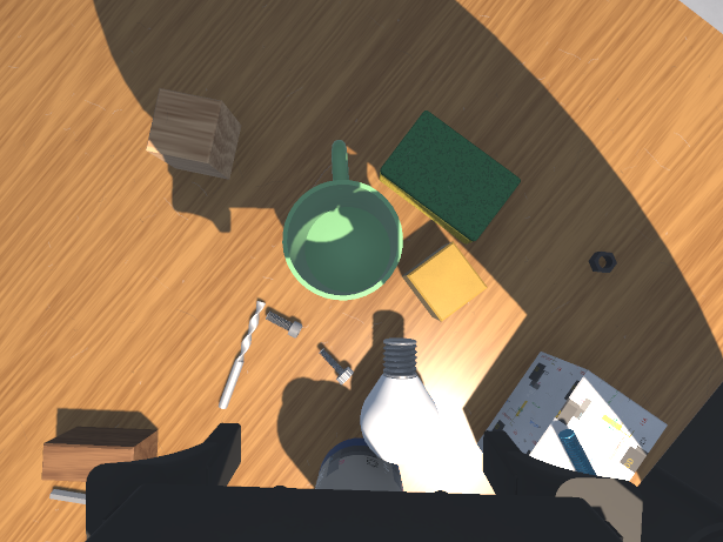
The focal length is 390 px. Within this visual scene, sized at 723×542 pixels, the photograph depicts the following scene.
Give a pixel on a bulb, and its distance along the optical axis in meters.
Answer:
(400, 408), 0.266 meters

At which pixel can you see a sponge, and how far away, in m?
[448,178], 0.296 m

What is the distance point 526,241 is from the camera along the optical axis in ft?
1.057

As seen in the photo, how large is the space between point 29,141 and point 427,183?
13.31 inches

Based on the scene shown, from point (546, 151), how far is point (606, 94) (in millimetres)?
69

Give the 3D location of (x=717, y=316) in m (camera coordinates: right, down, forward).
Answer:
(0.292, 0.038, 0.319)

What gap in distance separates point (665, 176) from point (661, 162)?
1.2 centimetres

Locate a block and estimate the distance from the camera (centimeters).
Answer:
(444, 281), 28.0 centimeters

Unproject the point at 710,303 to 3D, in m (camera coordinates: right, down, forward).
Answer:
(0.286, 0.027, 0.319)

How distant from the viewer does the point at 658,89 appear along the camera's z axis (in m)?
0.325

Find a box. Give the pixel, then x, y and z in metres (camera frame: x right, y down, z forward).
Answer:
[581,410], at (0.142, 0.090, 0.250)

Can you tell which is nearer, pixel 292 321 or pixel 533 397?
pixel 533 397

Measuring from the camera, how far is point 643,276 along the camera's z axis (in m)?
0.321

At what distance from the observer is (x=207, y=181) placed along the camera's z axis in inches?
12.82

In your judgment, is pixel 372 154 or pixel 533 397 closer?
pixel 533 397

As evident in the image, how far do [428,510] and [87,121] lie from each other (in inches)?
15.56

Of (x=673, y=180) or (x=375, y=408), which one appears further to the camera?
(x=673, y=180)

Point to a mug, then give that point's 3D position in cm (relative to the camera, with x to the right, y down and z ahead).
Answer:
(342, 235), at (-1.6, -2.9, 31.9)

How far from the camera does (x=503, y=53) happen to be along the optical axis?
327 millimetres

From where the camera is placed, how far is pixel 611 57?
1.070 feet

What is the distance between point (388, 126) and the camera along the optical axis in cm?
32.6

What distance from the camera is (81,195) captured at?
326mm

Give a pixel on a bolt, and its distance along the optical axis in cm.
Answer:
[340, 370], 31.0 cm
